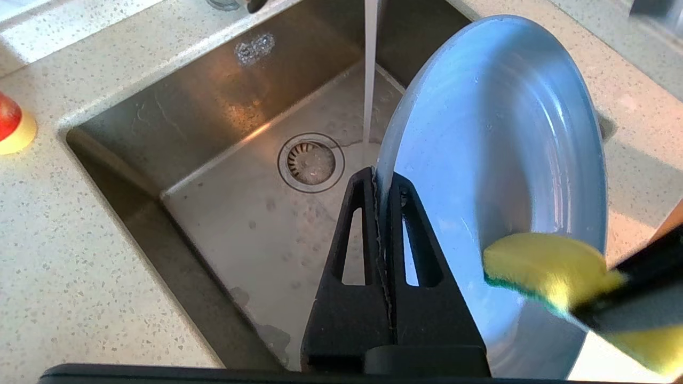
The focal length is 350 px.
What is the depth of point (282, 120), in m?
0.64
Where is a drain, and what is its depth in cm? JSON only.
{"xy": [311, 155], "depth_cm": 62.2}
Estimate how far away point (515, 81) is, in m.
0.21
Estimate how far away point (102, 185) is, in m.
0.37
